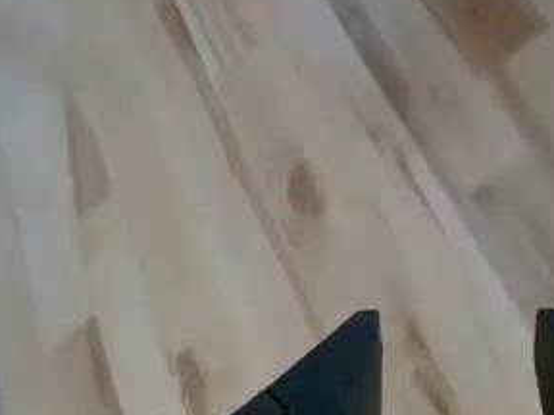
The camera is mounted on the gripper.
**Say whether the point at (503,202) is located less than 7 inches from the camera that shot this. (yes/no)**
no

**distance from camera to the point at (395,56)?**
13.1 inches

**Where along the depth axis is the point at (289,43), counting from the camera?**
14.9 inches

**the camera and the point at (220,208) less than 8 inches apart? (yes/no)**
no

**Which is at less depth: the point at (399,143) or the point at (58,129)?**
the point at (399,143)

